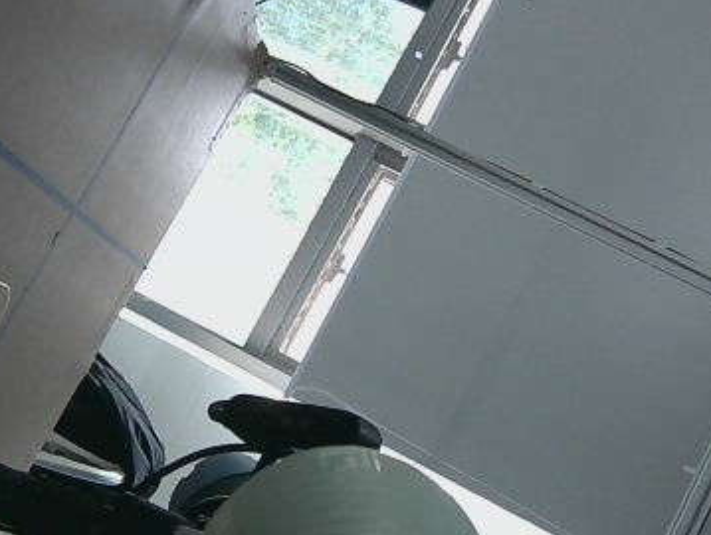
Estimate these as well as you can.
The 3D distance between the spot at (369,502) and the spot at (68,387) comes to 121.9 cm.
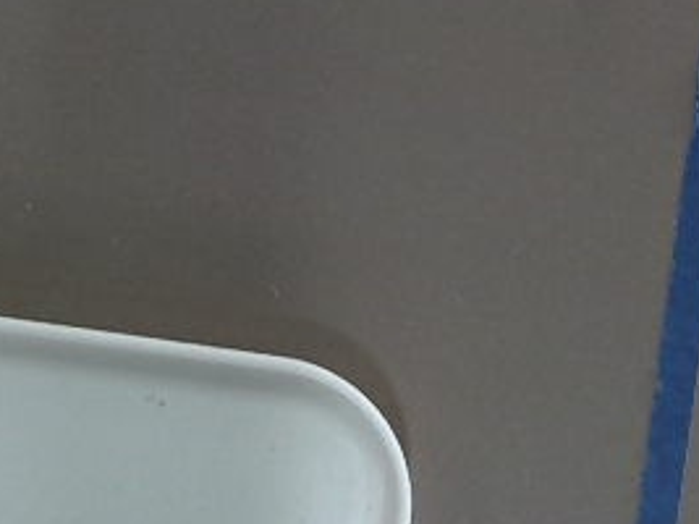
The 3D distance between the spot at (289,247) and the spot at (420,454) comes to 6.2 cm.
